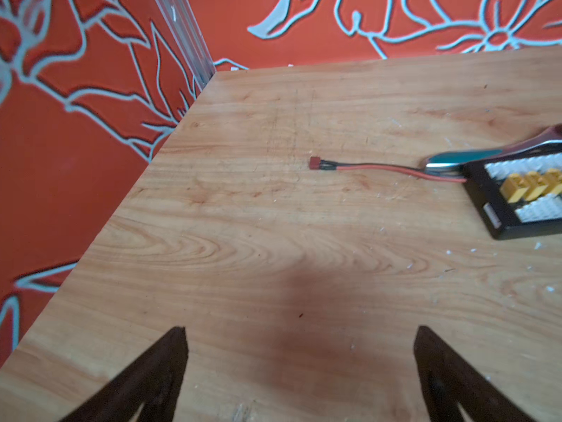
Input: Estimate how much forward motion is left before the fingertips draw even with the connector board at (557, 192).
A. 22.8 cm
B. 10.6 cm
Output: B. 10.6 cm
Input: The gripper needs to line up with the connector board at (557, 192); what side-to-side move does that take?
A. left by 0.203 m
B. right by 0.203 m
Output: B. right by 0.203 m
